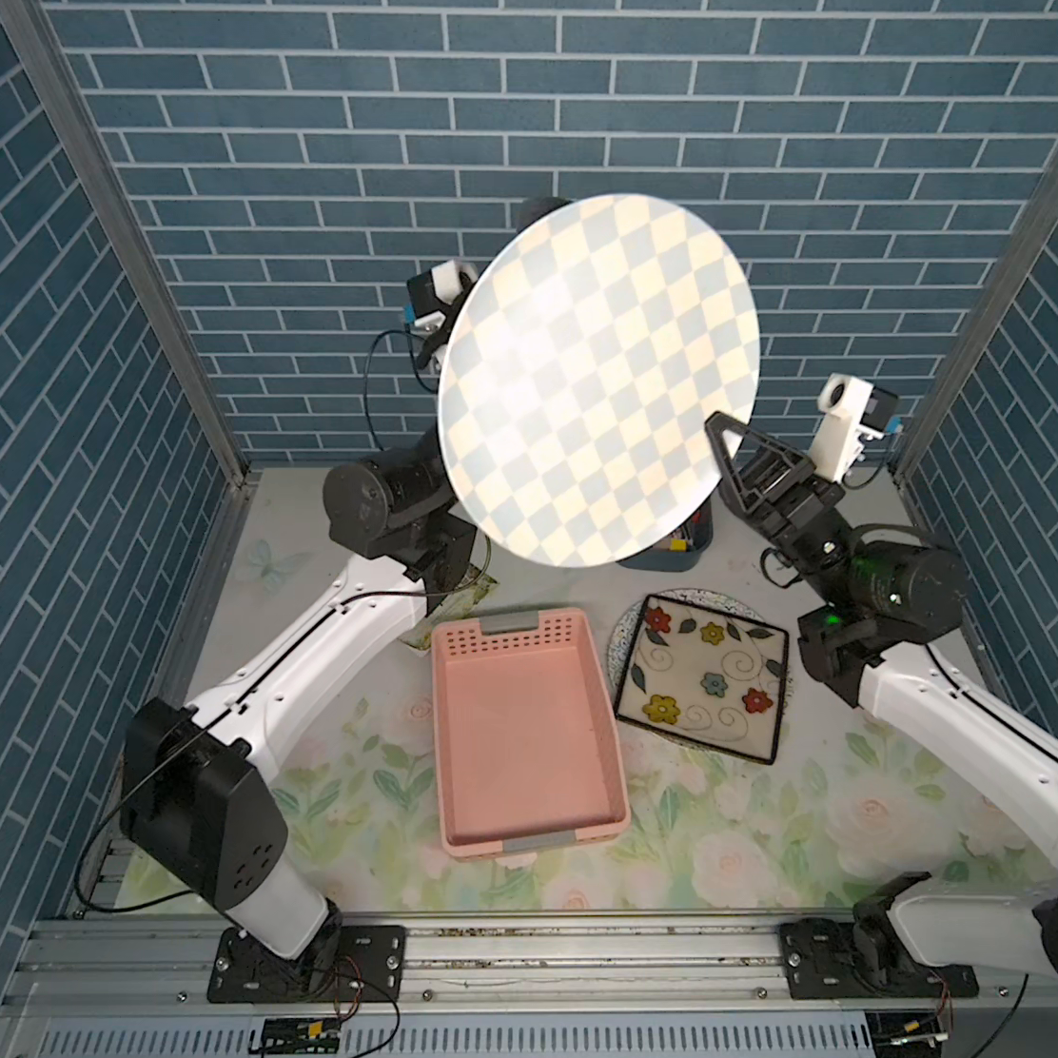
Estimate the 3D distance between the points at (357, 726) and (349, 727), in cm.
1.0
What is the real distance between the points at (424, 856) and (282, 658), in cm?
46.1
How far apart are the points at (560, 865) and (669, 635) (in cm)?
34.2
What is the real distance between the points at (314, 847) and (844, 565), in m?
0.678
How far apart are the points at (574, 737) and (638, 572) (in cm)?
28.5
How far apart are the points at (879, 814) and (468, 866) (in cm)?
50.5
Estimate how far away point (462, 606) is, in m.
1.041
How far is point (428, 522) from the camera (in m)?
0.521
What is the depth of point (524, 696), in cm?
95.8
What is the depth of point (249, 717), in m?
0.450
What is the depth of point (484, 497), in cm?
46.3
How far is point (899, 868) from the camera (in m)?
0.818
